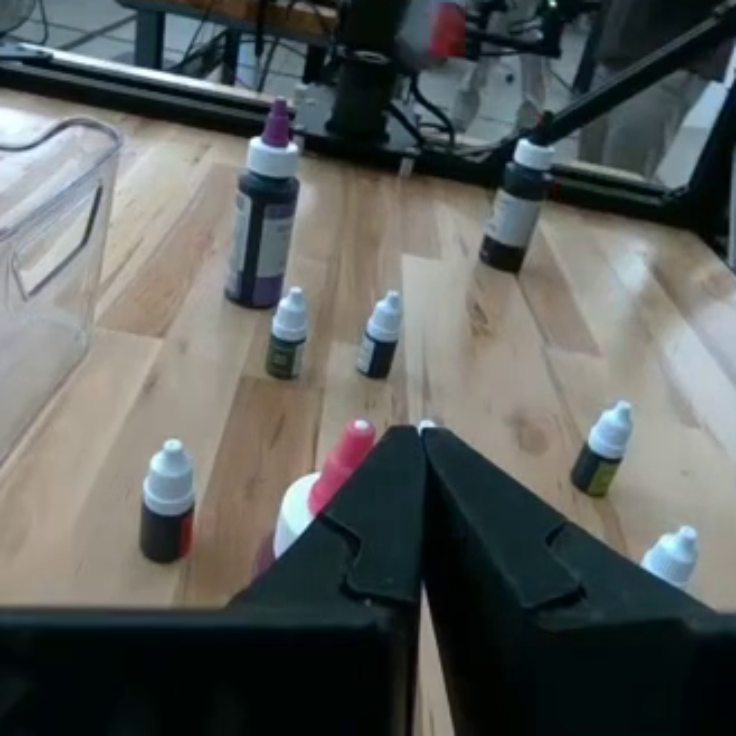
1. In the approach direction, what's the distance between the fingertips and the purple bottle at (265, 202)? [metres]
0.303
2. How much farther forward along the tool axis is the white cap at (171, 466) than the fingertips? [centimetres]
12.1
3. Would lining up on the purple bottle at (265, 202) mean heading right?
No.
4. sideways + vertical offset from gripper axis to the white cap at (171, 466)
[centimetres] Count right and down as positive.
[-7.6, 6.9]
